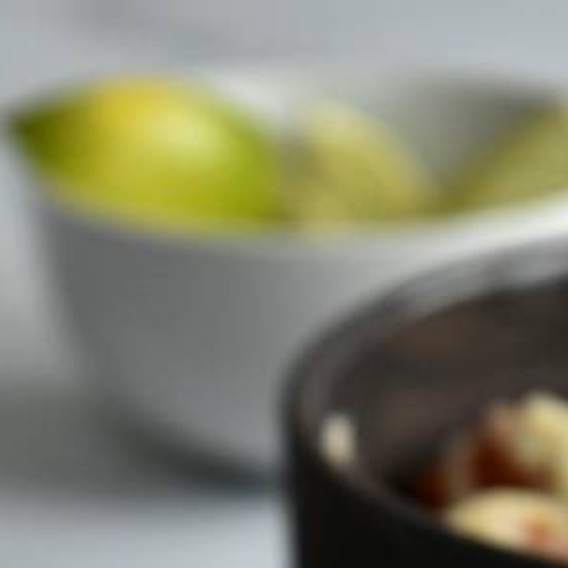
what depth is the white bowl @ (288, 284) at
1. 79.0 centimeters 2. 152.0 centimeters 3. 41.1 centimeters 4. 292.2 centimeters
1.
Checking: how far is the lime wedge @ (154, 152) from the white bowl @ (288, 284)?
1. 6.5 centimeters 2. 3.9 centimeters
1.
